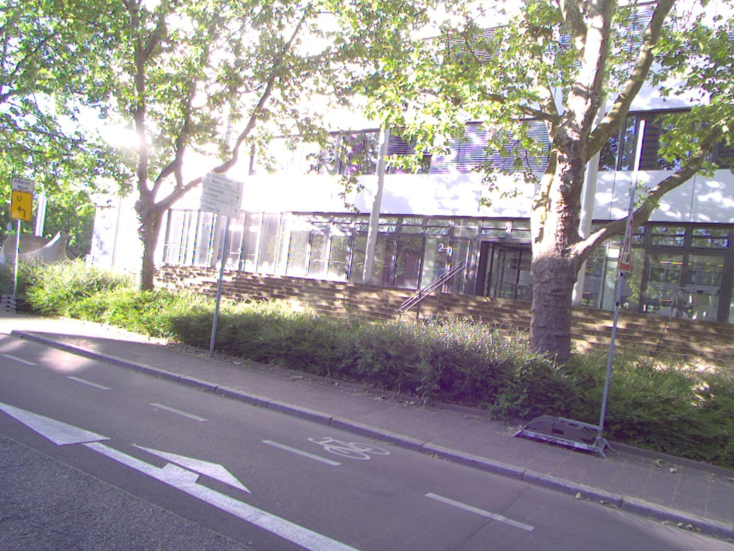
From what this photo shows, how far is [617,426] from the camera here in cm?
738

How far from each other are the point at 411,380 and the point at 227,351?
4.35 metres

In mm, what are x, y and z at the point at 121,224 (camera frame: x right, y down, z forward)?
(-12684, -2504, 29411)

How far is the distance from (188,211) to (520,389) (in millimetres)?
27982

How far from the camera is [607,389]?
699 cm

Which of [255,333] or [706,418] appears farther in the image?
[255,333]

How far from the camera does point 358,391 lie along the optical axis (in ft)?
31.0

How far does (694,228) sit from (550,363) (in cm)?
1337

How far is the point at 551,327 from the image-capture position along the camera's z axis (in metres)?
8.52

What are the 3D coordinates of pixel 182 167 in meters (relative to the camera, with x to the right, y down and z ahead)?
(-5.14, -2.88, 15.93)

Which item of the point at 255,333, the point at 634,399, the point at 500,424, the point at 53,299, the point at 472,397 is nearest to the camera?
the point at 634,399

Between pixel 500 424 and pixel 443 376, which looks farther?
pixel 443 376

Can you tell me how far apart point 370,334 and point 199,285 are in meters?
14.7

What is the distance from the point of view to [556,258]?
8.55m

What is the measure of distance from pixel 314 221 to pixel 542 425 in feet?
69.7

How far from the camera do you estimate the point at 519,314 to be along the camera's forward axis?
16.4 meters

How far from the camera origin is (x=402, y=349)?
9544mm

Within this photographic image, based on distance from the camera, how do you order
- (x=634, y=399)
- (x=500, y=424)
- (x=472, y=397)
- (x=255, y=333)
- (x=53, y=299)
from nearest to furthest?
1. (x=634, y=399)
2. (x=500, y=424)
3. (x=472, y=397)
4. (x=255, y=333)
5. (x=53, y=299)

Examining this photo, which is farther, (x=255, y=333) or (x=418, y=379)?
(x=255, y=333)

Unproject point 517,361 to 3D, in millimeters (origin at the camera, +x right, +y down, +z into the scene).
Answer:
(2317, 1278, 8499)

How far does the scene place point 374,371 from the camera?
358 inches

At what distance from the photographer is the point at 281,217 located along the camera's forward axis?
1376 inches

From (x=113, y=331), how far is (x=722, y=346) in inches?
577
